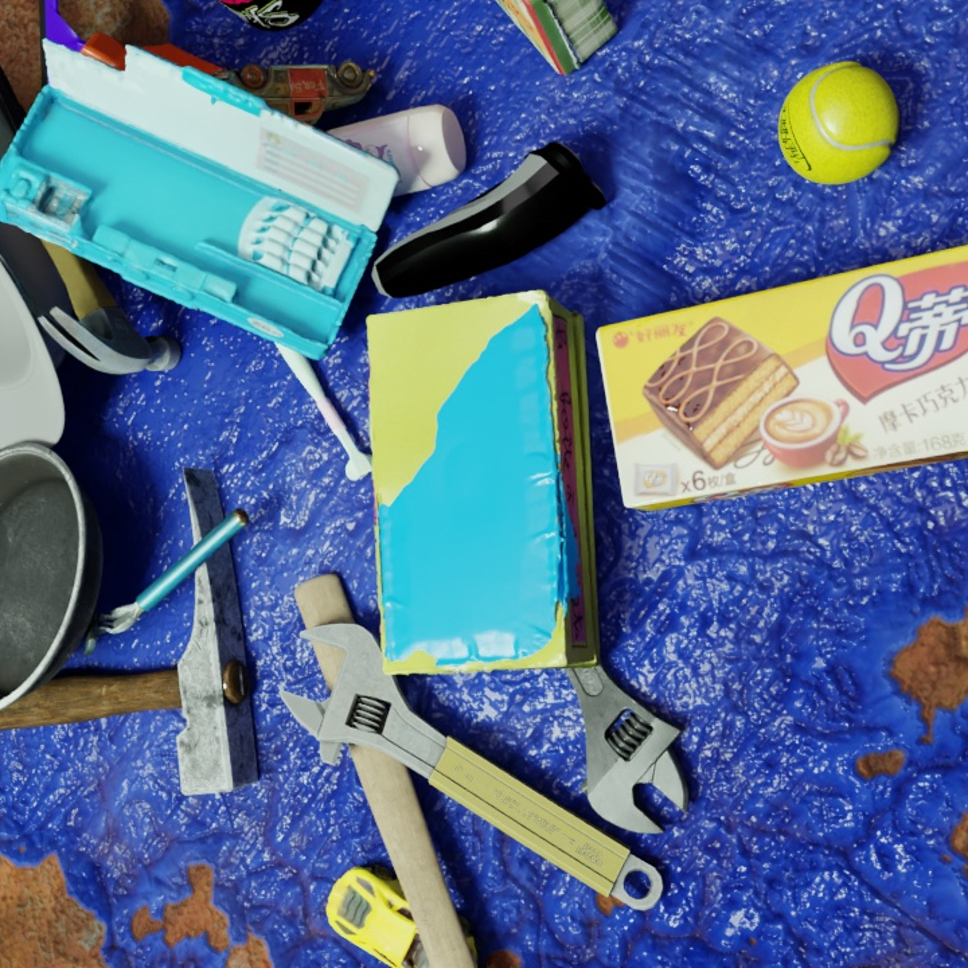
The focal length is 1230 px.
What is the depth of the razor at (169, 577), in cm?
81.8
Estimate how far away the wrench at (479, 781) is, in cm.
76.0
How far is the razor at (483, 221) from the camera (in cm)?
77.7
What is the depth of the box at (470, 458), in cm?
74.1
